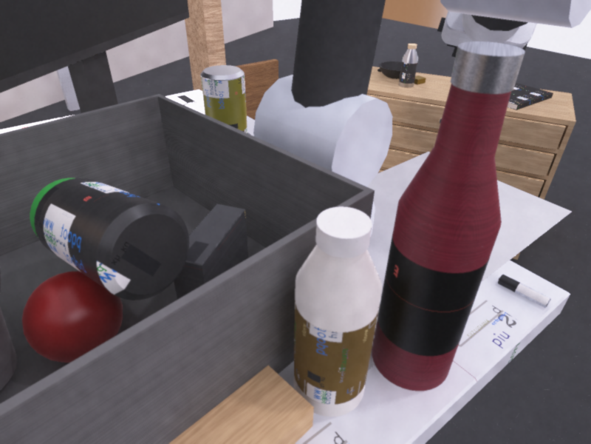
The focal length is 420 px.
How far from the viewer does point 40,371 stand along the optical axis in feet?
1.036

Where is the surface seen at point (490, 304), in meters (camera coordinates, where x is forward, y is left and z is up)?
(0.382, -0.177, -0.075)

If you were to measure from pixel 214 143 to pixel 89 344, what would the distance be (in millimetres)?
221

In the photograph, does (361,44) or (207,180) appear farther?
(207,180)

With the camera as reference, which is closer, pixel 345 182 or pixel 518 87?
pixel 345 182

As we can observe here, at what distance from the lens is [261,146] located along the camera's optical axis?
0.377m

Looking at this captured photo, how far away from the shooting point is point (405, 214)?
0.809ft

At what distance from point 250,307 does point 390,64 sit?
1.635 m

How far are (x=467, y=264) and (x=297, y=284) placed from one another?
0.099 m

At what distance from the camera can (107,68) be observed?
0.619 metres

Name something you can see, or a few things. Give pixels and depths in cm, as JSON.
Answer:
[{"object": "ball", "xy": [70, 317], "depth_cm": 28.7}, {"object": "jar", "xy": [111, 236], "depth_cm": 25.8}, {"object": "bottle", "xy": [446, 224], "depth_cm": 23.0}]

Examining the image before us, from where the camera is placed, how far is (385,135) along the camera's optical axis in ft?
1.325

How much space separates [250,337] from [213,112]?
13.10 inches

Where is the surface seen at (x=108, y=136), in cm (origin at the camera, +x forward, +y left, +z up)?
(45.4, 20.1, 9.2)

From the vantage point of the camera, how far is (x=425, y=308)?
263mm

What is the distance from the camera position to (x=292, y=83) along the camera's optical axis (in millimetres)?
389

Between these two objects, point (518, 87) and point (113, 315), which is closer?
point (113, 315)

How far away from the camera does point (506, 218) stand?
496 millimetres
